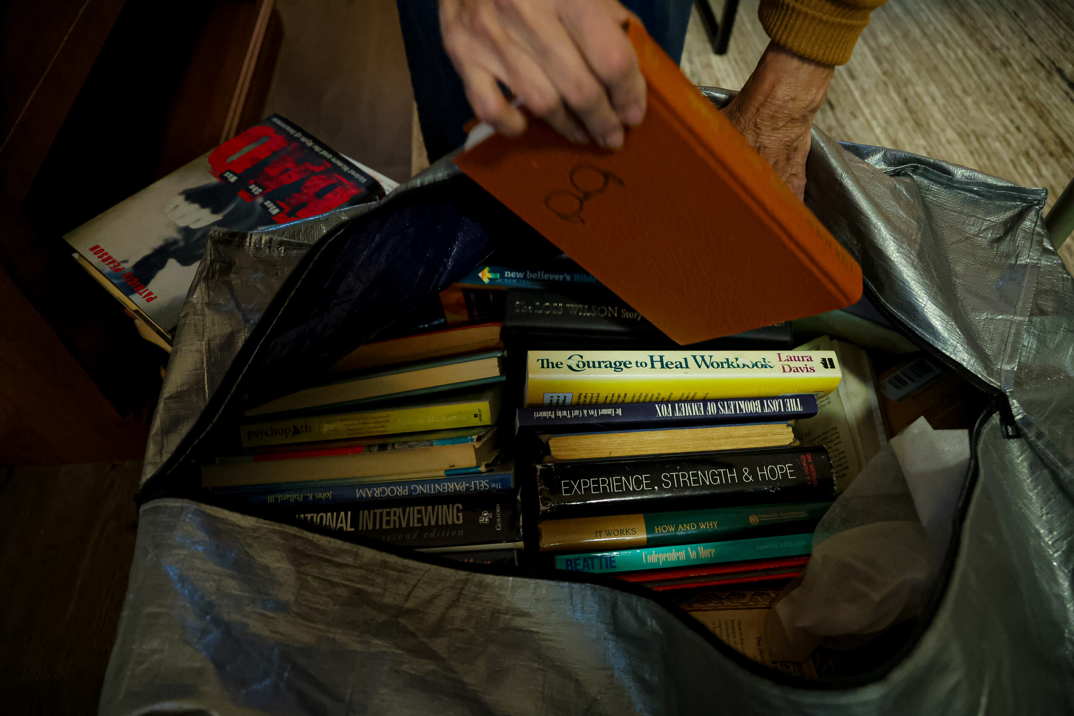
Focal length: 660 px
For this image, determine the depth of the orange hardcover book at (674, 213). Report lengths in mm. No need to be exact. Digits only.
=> 347
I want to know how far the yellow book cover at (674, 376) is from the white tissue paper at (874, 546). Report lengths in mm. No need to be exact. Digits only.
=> 171
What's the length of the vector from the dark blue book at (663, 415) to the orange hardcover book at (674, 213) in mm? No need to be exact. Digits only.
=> 192
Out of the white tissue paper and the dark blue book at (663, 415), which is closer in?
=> white tissue paper
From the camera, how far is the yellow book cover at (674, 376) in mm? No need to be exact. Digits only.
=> 494
